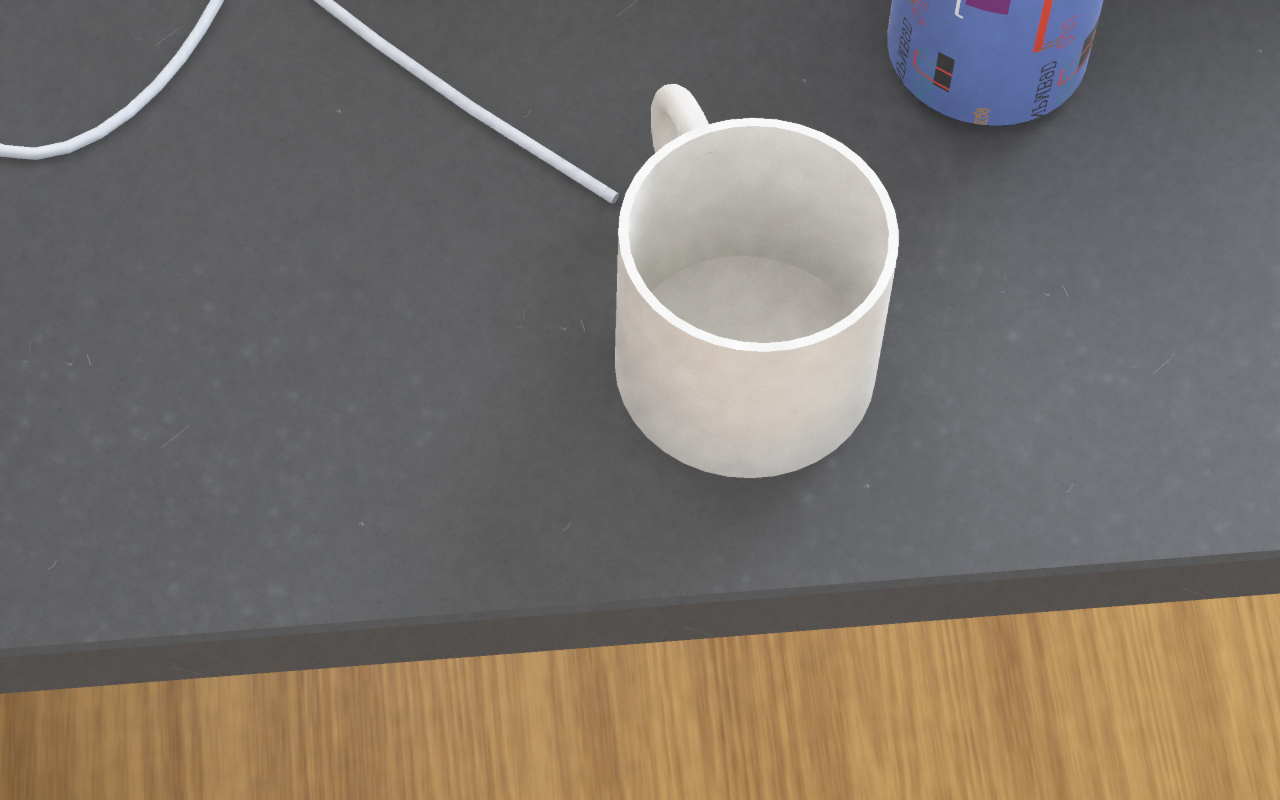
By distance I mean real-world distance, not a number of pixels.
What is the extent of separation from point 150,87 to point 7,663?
21.7 centimetres

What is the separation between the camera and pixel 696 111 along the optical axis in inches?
36.90

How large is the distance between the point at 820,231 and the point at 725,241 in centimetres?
3.6

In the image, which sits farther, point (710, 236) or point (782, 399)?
point (710, 236)

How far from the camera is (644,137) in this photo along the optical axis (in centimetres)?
101.7

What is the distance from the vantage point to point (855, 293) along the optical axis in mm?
967

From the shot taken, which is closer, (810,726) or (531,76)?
(531,76)

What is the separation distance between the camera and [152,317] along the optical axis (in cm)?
97.5

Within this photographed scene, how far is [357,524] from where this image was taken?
93.7 centimetres

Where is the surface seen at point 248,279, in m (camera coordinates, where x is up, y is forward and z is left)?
(0.040, 0.984, 0.131)

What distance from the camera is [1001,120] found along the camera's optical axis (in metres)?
1.01

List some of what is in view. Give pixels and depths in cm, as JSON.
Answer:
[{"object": "mug", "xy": [755, 274], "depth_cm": 98.4}]

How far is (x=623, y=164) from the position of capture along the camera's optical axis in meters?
1.01

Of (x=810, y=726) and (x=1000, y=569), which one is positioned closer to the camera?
(x=1000, y=569)

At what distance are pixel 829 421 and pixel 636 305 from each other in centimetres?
7.9

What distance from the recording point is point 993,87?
1.00 meters

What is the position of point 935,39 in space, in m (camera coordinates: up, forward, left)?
(0.121, 0.988, -0.099)

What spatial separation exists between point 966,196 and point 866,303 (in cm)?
13.0
